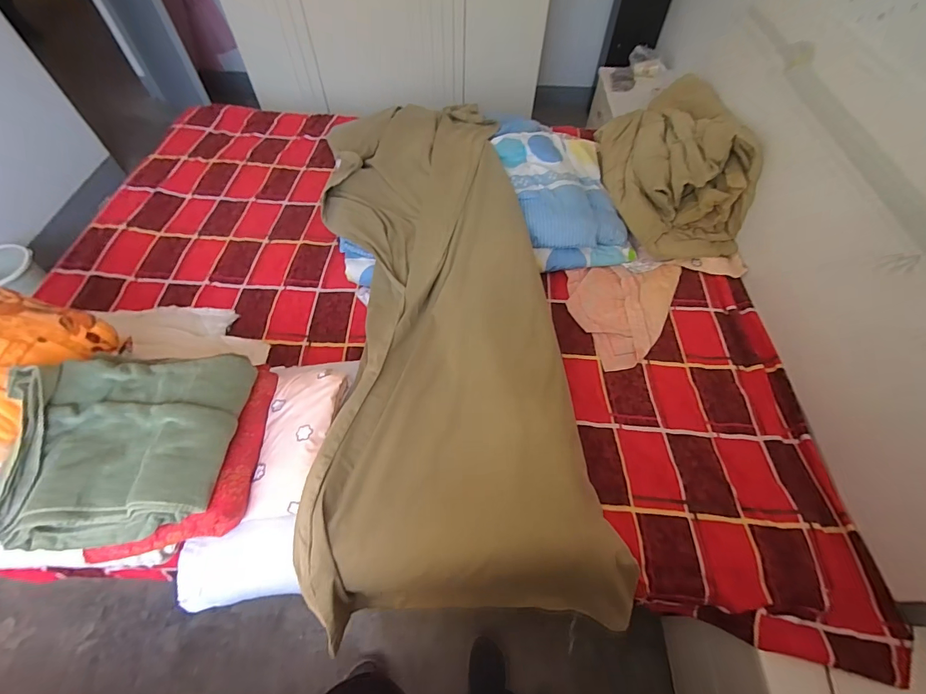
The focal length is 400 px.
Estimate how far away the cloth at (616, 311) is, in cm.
122.5
